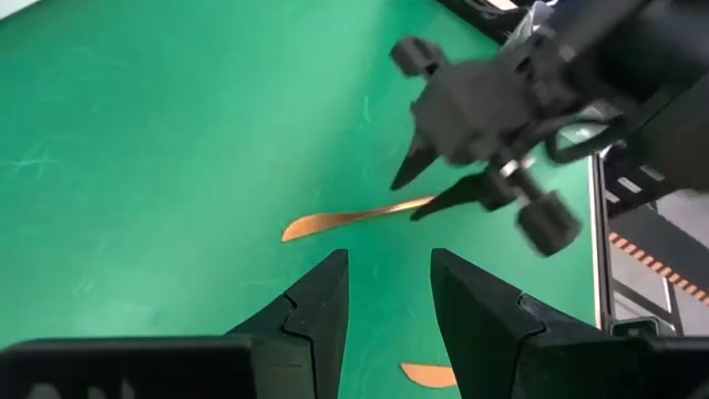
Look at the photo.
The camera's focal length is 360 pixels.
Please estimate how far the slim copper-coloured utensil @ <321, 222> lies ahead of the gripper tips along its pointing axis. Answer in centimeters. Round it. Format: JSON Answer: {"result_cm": 18}
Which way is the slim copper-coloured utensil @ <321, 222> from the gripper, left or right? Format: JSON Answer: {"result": "left"}
